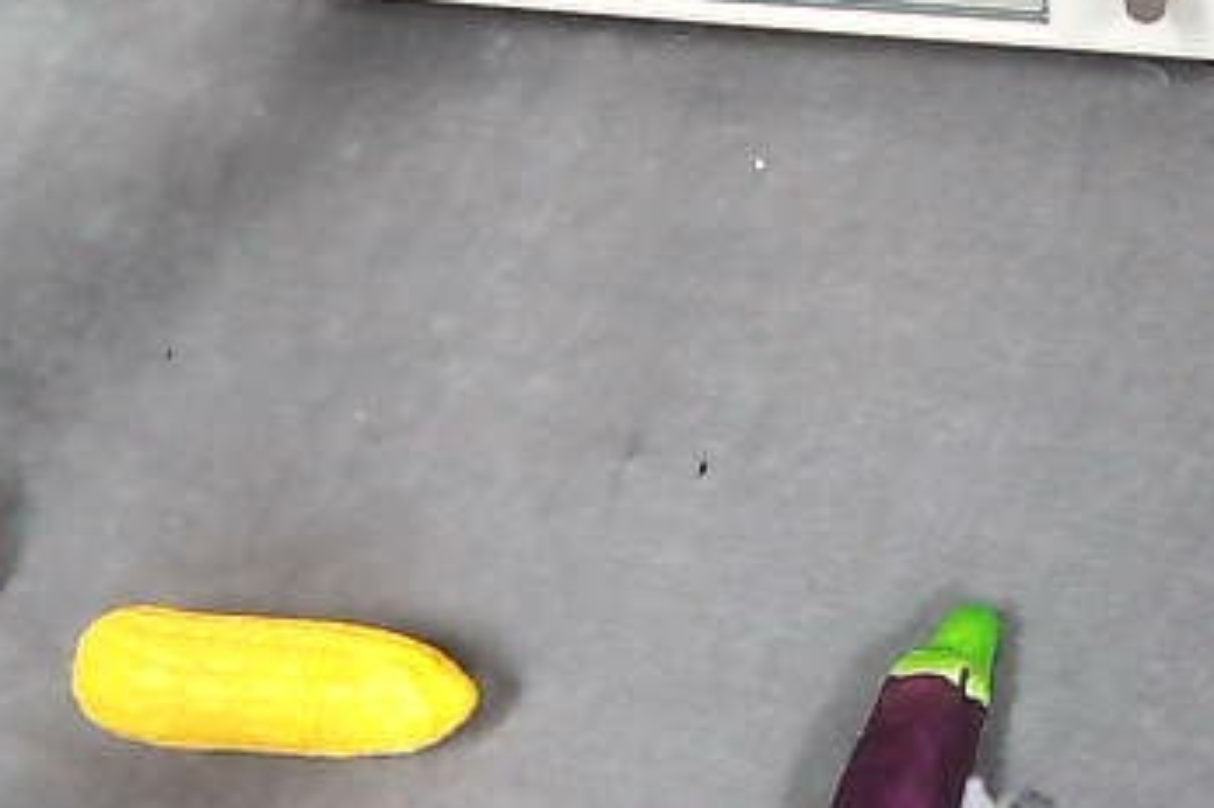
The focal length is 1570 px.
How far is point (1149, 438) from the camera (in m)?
0.439
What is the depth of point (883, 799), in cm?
38.8
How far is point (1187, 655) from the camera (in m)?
0.411
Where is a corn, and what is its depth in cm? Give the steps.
Position in the image: (173, 676)
Opposite edges: (73, 668), (474, 704)
Span in the image = √((474 - 73)² + (704 - 668)²) = 403 px
True span ≈ 12.6 cm
Depth = focal length · true span / span in the image = 1570 · 12.6 / 403 = 49.1 cm
